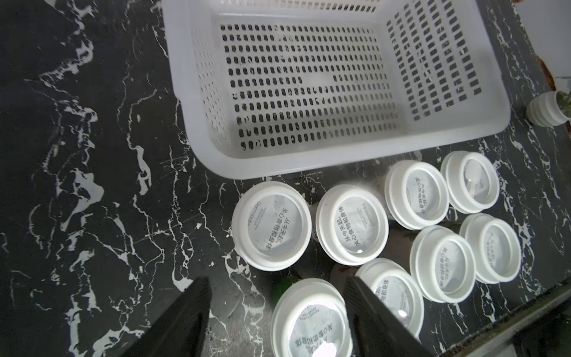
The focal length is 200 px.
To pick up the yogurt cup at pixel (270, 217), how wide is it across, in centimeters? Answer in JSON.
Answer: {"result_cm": 6.8}
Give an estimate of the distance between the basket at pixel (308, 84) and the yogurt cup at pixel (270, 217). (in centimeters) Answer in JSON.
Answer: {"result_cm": 19.0}
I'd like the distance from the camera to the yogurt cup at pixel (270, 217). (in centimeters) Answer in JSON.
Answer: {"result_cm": 17.9}
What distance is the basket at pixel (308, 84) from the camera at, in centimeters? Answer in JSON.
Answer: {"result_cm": 28.0}
